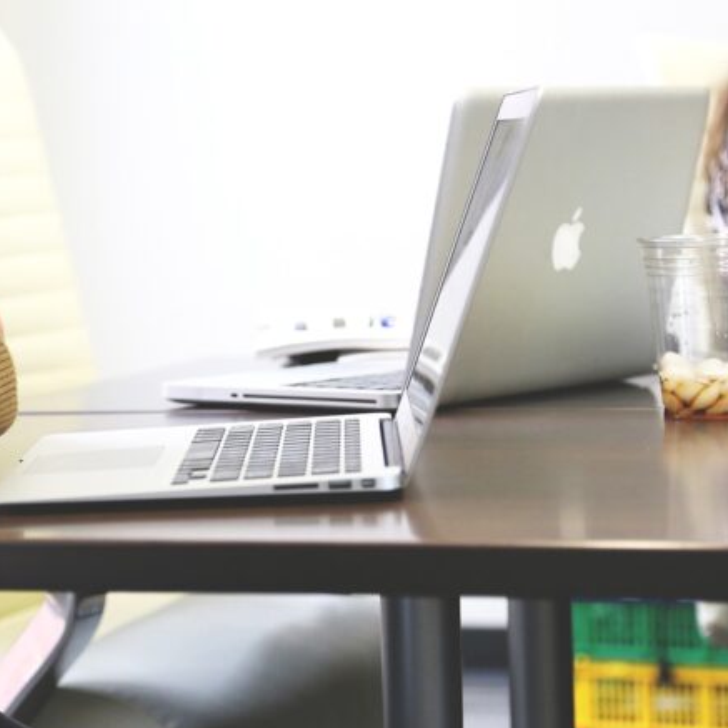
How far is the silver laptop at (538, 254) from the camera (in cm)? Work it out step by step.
Edges: (164, 394), (705, 91)
Physical size ≈ 45.2 cm
Size in pixels = √((705 - 164)² + (394 - 91)²) = 620 px
Focal length ≈ 2580 px
Distance from the camera = focal length × physical size / size in pixels = 2580 × 45.2 / 620 = 188.1 cm
